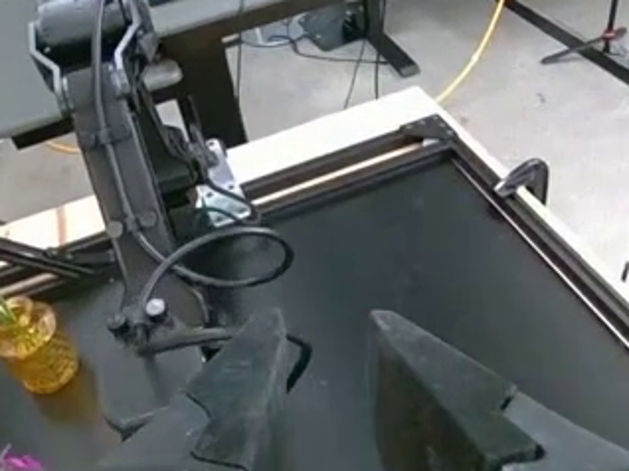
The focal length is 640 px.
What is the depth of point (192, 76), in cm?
108.5
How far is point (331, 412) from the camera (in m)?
0.617
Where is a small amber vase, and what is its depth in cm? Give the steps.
Position in the image: (34, 349)
Edge pixels: (7, 368), (57, 325)
Span in the image = sqrt((57 - 7)**2 + (368 - 325)**2) = 66 px
Actual span ~ 6.7 cm
Depth = focal length * actual span / span in the image = 640 * 6.7 / 66 = 65.0 cm
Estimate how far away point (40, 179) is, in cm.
257.9
